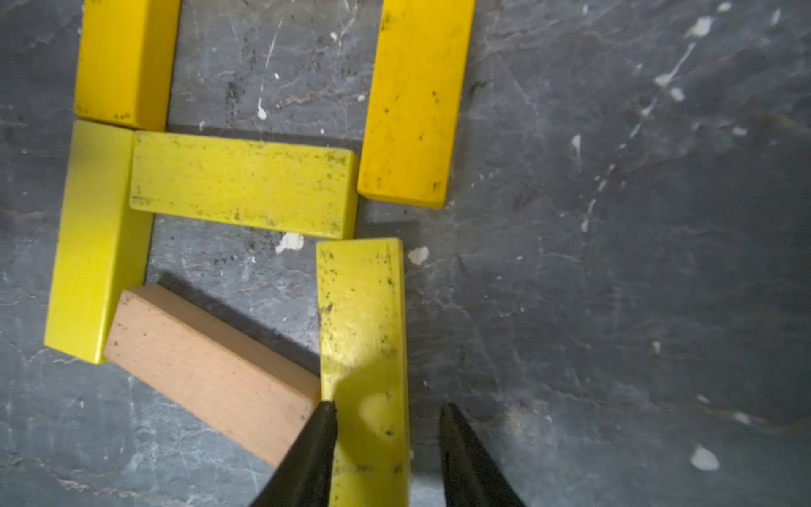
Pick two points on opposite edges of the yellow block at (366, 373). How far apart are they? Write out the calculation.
True span ≈ 2.9 cm
Opposite edges: (321, 375), (406, 372)
Span in pixels = √((406 − 321)² + (375 − 372)²) = 85 px
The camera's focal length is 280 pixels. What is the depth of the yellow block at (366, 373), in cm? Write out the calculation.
Depth = focal length × true span / span in pixels = 280 × 2.9 / 85 = 9.6 cm
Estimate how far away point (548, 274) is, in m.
0.097
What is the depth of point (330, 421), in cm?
8.5
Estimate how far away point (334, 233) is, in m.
0.097
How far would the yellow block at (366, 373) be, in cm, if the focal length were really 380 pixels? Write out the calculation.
Depth = focal length × true span / span in pixels = 380 × 2.9 / 85 = 13.0 cm
